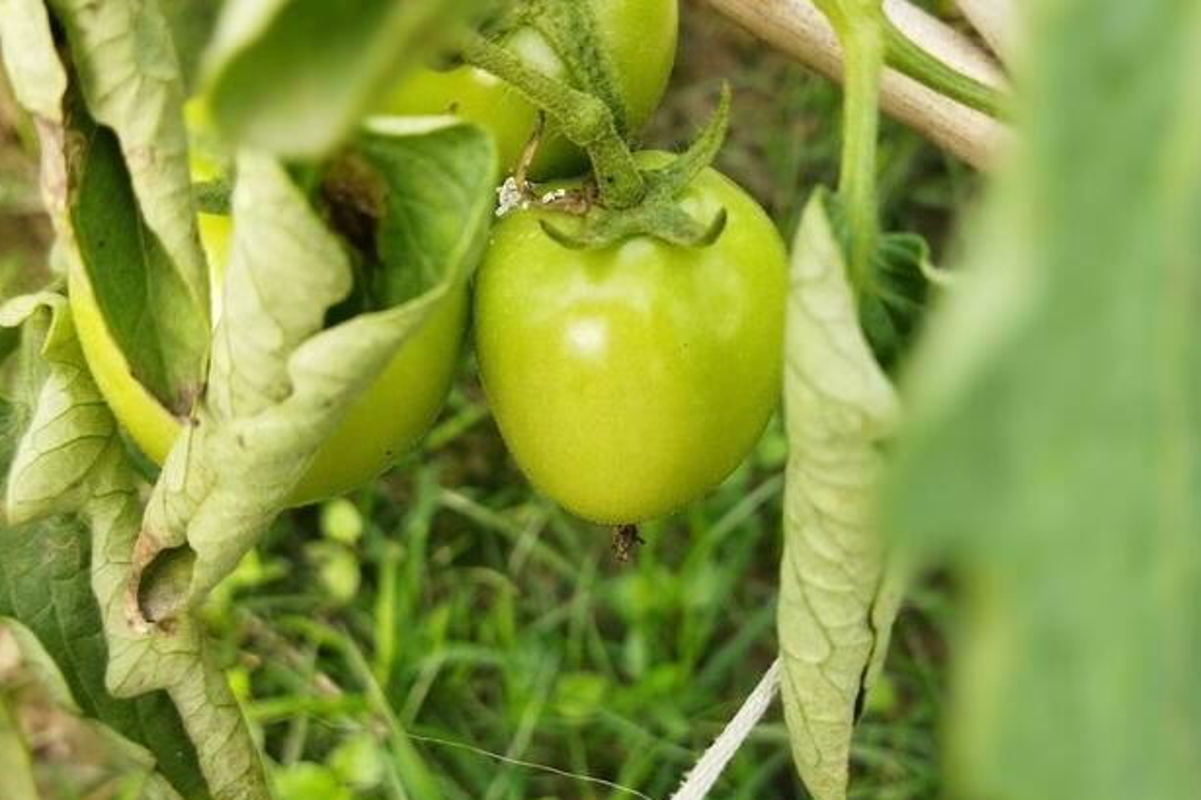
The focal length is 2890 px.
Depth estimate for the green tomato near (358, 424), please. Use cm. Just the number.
42.3
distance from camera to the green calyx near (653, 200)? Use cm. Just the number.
44.9
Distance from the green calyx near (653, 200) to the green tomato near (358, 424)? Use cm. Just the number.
6.1
